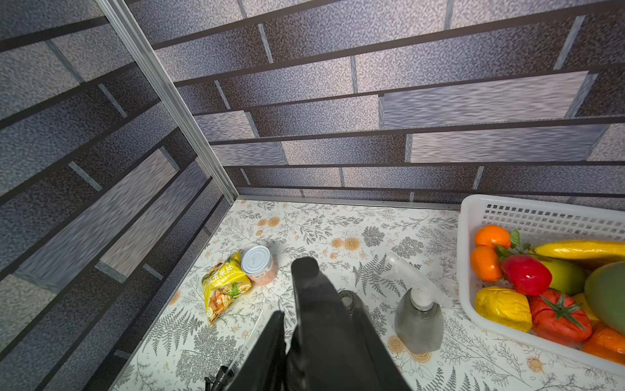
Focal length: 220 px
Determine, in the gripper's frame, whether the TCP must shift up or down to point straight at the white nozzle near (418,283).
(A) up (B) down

(B) down

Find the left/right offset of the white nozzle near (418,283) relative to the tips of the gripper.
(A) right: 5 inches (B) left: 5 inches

(A) right: 5 inches

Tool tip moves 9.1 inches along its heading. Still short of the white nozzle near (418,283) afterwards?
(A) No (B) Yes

(A) No

